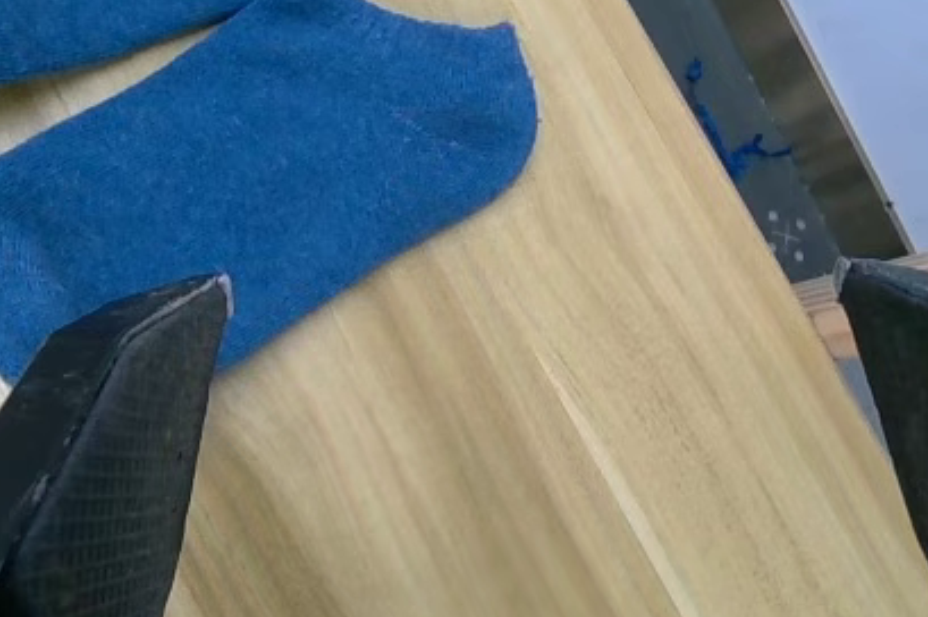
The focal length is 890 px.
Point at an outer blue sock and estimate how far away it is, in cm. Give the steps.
Location: (234, 173)
Edge pixels: (166, 66), (317, 305)
Apparent size = sqrt((317 - 166)^2 + (305 - 66)^2) = 283 px
True size ≈ 7.6 cm
Depth = focal length * true size / apparent size = 890 * 7.6 / 283 = 23.9 cm
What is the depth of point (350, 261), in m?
0.241
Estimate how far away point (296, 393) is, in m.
0.235
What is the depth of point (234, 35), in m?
0.249
